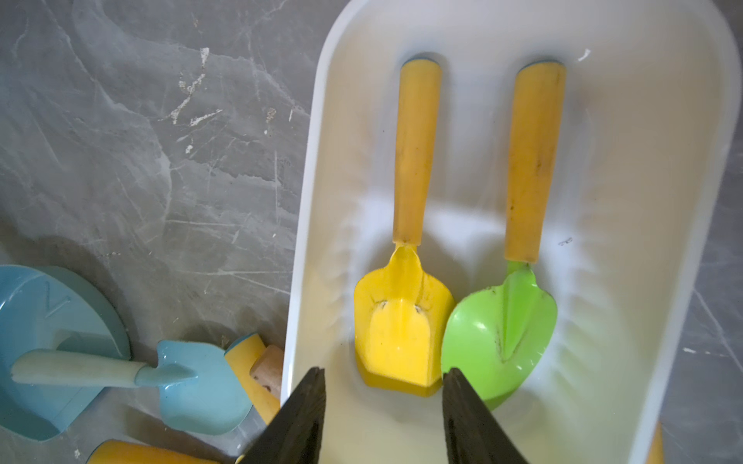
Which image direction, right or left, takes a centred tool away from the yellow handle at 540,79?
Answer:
left
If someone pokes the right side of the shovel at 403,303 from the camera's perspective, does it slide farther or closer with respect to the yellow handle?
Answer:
farther
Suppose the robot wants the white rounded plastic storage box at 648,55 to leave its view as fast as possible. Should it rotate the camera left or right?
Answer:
left
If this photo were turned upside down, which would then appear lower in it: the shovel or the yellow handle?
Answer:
the yellow handle
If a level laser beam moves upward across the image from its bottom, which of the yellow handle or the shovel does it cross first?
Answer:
the shovel
